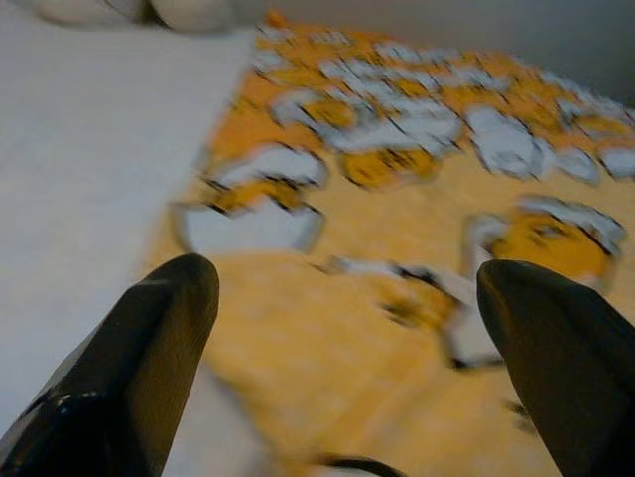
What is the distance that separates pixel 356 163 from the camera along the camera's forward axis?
488 millimetres

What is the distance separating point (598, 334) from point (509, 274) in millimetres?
27

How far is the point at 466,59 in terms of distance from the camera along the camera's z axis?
3.530 ft

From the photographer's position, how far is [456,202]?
440 millimetres

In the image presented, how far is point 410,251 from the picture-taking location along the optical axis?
0.355 meters

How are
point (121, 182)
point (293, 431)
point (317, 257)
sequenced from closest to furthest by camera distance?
point (293, 431), point (317, 257), point (121, 182)

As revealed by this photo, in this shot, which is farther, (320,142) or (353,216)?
(320,142)

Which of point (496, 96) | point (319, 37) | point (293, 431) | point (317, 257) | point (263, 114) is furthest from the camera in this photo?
point (319, 37)

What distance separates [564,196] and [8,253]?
1.865 ft

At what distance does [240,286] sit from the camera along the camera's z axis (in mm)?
291

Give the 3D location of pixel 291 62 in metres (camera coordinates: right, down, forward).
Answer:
(-0.061, -0.372, 0.858)

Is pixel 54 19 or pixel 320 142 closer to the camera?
pixel 320 142

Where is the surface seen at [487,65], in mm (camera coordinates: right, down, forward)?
(436, -442, 1036)

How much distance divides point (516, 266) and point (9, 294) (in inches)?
13.08

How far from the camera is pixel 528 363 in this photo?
8.4 centimetres

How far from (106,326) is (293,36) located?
1.112 metres

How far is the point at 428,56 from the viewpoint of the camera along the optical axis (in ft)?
3.414

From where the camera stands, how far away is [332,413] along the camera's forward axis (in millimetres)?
233

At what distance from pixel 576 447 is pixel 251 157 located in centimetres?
44.5

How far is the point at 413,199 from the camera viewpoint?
434 millimetres

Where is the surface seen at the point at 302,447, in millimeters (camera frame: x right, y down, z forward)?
(-10, 117, 221)

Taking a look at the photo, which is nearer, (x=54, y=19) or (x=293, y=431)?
(x=293, y=431)

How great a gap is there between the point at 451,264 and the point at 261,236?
16.7cm
